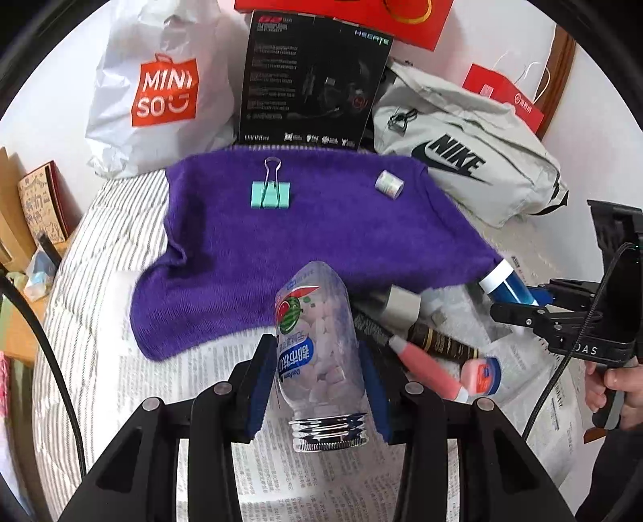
Say how far the spot at (425, 239) is from the spot at (456, 468). I need it in centimeters. No need to be exact.
25 centimeters
Say how far the spot at (475, 340) is from the spot at (492, 366). I need it in centimeters. No need to be exact.
5 centimeters
Say how far the spot at (462, 246) is from the spot at (349, 148). I need it in centimeters. No need to be exact.
26 centimeters
is the spot at (456, 468) nearer to camera compared to the spot at (462, 246)
Reply YES or NO.
YES
Work out which of the spot at (425, 239) and the spot at (349, 148) is closer to the camera.
the spot at (425, 239)
